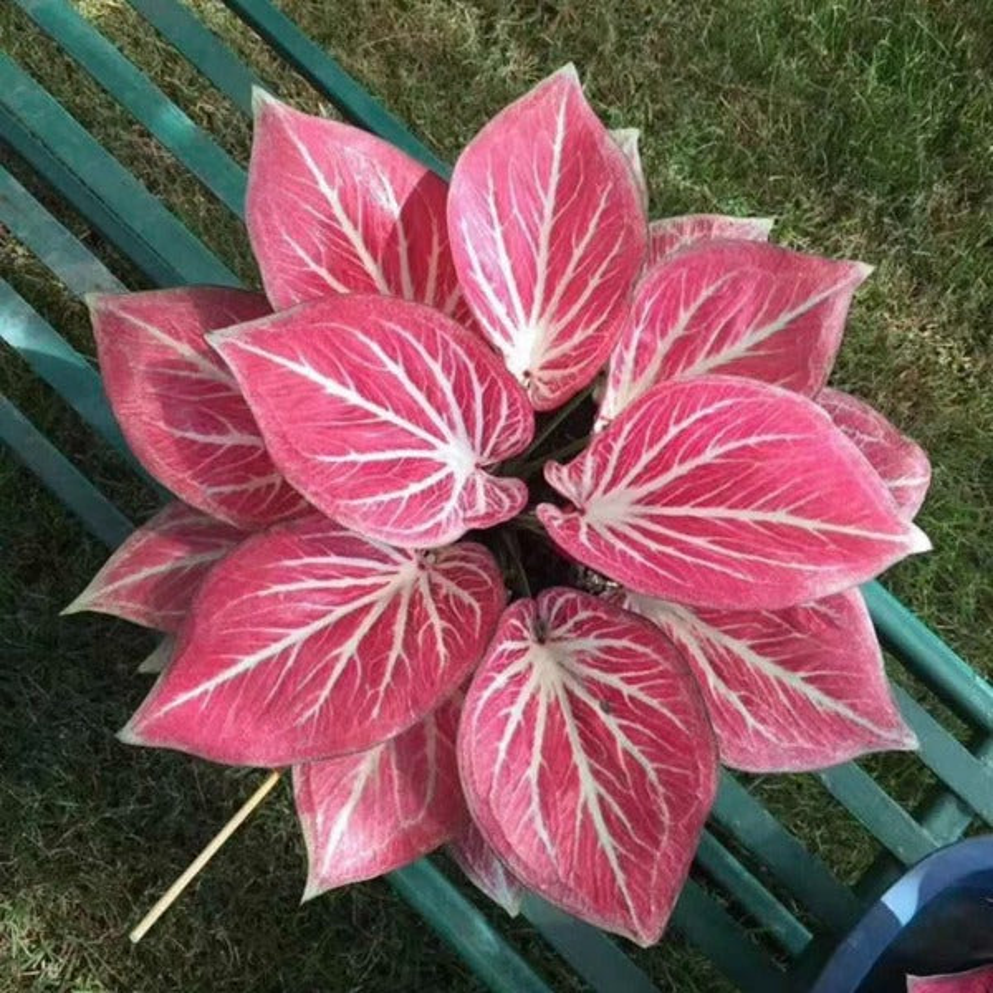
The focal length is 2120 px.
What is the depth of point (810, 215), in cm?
181.7
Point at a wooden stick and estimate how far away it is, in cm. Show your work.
Position in the image: (202, 858)
Edges: (131, 939), (278, 772)
Span in pixels = √((278 − 131)² + (939 − 772)²) = 222 px
Actual span ≈ 12.0 cm
Distance from the camera = focal length × actual span / span in pixels = 2120 × 12.0 / 222 = 114.6 cm
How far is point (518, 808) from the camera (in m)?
0.992
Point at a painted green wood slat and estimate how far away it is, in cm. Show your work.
Position in the image: (783, 856)
Edges: (719, 790), (851, 924)
Span in pixels = √((851 − 719)² + (924 − 790)²) = 188 px
Actual span ≈ 11.9 cm
Distance from the camera = focal length × actual span / span in pixels = 2120 × 11.9 / 188 = 134.2 cm
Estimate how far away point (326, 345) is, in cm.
95.0
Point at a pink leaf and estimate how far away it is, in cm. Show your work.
Position in the image: (727, 498)
Edges: (545, 475), (925, 538)
Span in pixels = √((925 − 545)² + (538 − 475)²) = 385 px
Actual span ≈ 17.6 cm
Distance from the camera = focal length × actual span / span in pixels = 2120 × 17.6 / 385 = 96.9 cm
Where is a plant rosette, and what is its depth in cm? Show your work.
Position in the image: (480, 510)
Edges: (156, 292), (811, 768)
Span in pixels = √((811 − 156)² + (768 − 292)²) = 810 px
Actual span ≈ 38.6 cm
Distance from the camera = focal length × actual span / span in pixels = 2120 × 38.6 / 810 = 101.0 cm
